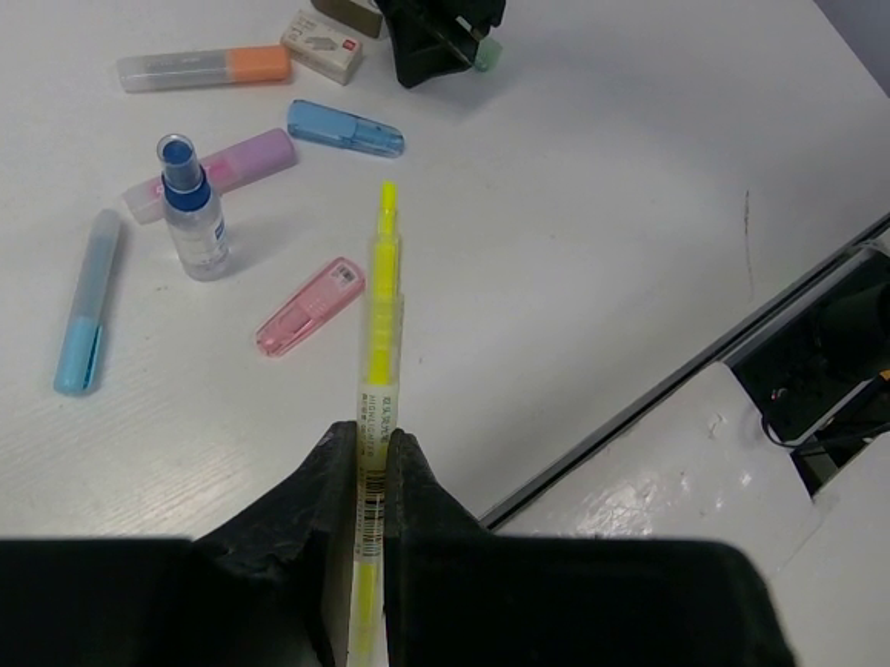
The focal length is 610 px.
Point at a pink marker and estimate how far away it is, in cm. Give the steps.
Location: (334, 285)
Edges: (260, 349), (358, 267)
Size in pixels = √((358 - 260)² + (349 - 267)²) = 128 px
Physical size ≈ 8.7 cm
Depth = focal length × physical size / size in pixels = 610 × 8.7 / 128 = 41.5 cm
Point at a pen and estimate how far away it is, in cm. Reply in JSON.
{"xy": [82, 338], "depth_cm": 35.8}
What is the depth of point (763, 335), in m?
0.470
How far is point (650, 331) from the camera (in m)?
0.460
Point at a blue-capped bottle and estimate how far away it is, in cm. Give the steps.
Location: (191, 206)
Edges: (165, 213), (219, 200)
Size in pixels = √((219 - 165)² + (213 - 200)²) = 56 px
Physical size ≈ 2.9 cm
Depth = focal length × physical size / size in pixels = 610 × 2.9 / 56 = 31.6 cm
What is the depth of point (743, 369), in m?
0.457
